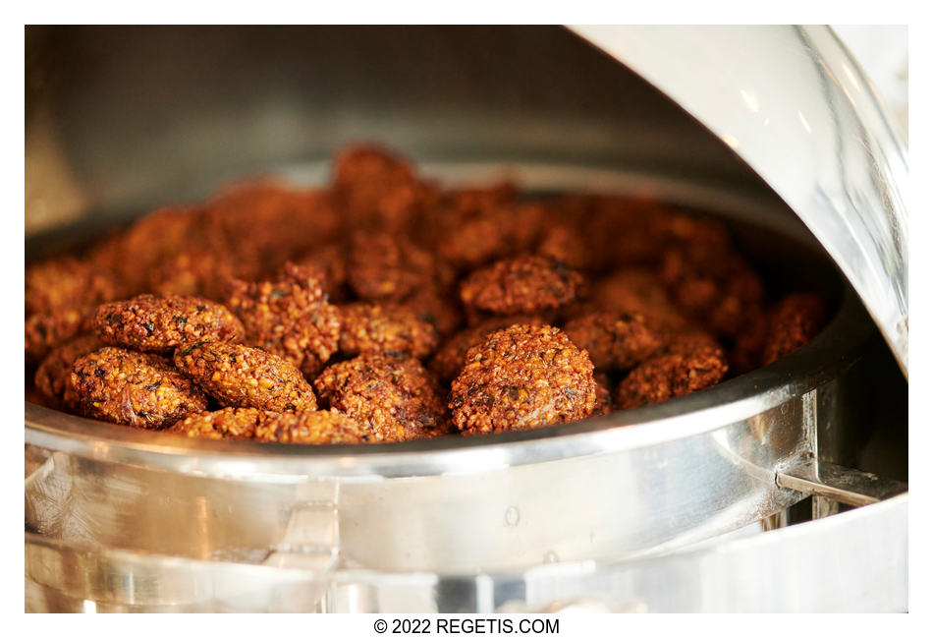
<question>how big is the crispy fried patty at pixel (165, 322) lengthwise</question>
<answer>I make the crispy fried patty at pixel (165, 322) about 5.5 cm.</answer>
